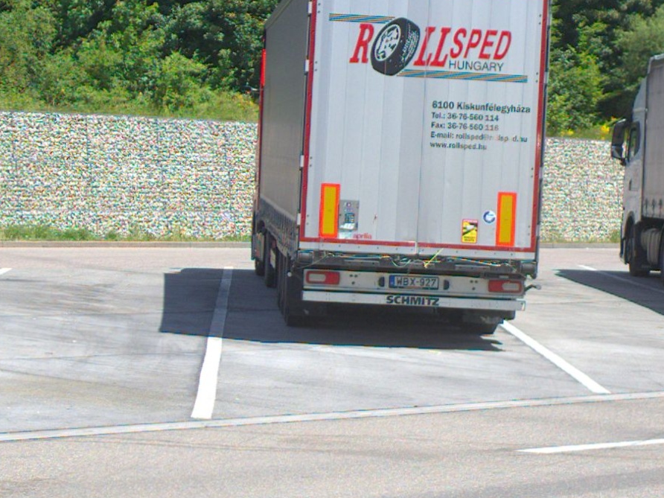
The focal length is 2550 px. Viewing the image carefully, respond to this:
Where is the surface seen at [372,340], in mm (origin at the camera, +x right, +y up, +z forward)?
(438, -973, 27369)

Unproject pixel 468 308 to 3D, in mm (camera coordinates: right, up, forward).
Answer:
(1586, -693, 29753)

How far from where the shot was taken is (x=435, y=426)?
1869 centimetres

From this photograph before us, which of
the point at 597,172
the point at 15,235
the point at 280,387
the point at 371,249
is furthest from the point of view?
the point at 597,172

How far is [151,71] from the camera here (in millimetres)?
57651

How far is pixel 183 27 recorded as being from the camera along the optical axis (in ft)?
191

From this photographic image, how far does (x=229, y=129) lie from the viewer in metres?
55.7

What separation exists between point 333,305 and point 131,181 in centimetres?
2478

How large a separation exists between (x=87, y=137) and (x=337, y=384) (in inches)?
1224

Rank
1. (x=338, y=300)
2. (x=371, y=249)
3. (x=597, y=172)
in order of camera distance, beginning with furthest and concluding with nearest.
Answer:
(x=597, y=172), (x=338, y=300), (x=371, y=249)

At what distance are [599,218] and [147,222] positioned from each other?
1536 centimetres

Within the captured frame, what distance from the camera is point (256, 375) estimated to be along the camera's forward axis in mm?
22728

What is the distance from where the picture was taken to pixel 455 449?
1663 cm

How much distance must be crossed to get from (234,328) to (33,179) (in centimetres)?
2375

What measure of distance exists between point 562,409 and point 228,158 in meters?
35.6

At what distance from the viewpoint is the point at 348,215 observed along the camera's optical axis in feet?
87.7

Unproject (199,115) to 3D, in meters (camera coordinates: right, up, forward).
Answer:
(-2.98, 2.98, 57.04)

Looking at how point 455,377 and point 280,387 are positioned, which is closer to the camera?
point 280,387

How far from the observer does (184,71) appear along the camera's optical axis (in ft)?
191

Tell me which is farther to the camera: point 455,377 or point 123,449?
point 455,377

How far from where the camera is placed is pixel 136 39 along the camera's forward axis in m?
57.1

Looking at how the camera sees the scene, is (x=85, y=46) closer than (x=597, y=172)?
Yes

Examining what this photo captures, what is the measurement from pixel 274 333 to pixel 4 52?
2736cm
